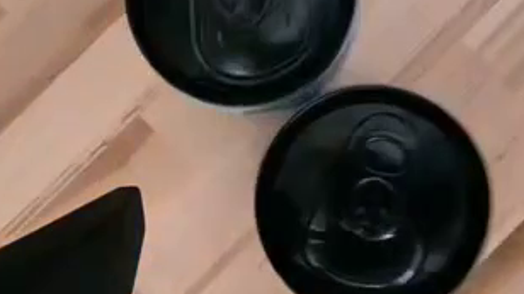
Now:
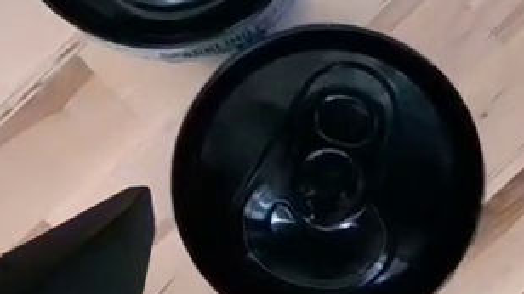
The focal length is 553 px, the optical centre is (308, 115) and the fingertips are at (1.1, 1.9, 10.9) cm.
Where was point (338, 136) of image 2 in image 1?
[379, 168]
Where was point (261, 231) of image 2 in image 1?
[319, 240]
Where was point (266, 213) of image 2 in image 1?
[325, 229]
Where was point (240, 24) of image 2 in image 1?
[302, 88]
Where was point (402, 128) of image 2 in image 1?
[425, 157]
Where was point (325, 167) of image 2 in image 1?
[370, 192]
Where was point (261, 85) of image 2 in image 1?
[317, 133]
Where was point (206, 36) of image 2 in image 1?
[276, 97]
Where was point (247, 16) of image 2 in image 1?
[307, 81]
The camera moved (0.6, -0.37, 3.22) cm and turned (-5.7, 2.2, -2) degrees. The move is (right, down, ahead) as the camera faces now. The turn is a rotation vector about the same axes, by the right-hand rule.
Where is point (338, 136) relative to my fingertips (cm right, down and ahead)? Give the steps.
Match in image 1: (379, 168)
Lens distortion: small
Corrected for the turn = (379, 168) rotated by (5.7, -2.2, 2) degrees = (356, 115)
Disparity in y = 115 - 136 = -21 px
Pixels from centre = 115 - 115 = 0 px
Depth = (focal length · move down - pixels from centre · move ahead) / disparity = (553 · (-0.37) - 0 · 3.22) / (-21) = (-204.61 - 0) / (-21) = -204.61 / (-21) = 9.7 cm
Right of the camera = (x - centre x) · depth / focal length = (338 - 308) · 9.7 / 553 = 0.5 cm
Down from the camera = (y - centre y) · depth / focal length = (136 - 115) · 9.7 / 553 = 0.4 cm
From the fingertips = (right, down, depth) - fingertips = (0.5, 0.4, 9.7) - (1.1, 1.9, 10.9) = (-0.6, -1.5, -1.2) cm
Is that point where the fingertips would close? no
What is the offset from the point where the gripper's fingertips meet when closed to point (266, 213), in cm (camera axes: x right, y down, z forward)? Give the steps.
Match in image 1: (325, 229)
Lens distortion: small
Corrected for the turn = (325, 229) rotated by (5.7, -2.2, 2) degrees = (301, 173)
Disparity in y = 173 - 213 = -40 px
Pixels from centre = 173 - 115 = 58 px
Depth = (focal length · move down - pixels from centre · move ahead) / disparity = (553 · (-0.37) - 58 · 3.22) / (-40) = (-204.61 - 186.76) / (-40) = -391.37 / (-40) = 9.8 cm
Right of the camera = (x - centre x) · depth / focal length = (266 - 308) · 9.8 / 553 = -0.7 cm
Down from the camera = (y - centre y) · depth / focal length = (213 - 115) · 9.8 / 553 = 1.7 cm
From the fingertips = (right, down, depth) - fingertips = (-0.7, 1.7, 9.8) - (1.1, 1.9, 10.9) = (-1.8, -0.2, -1.1) cm
Is that point where the fingertips would close? yes
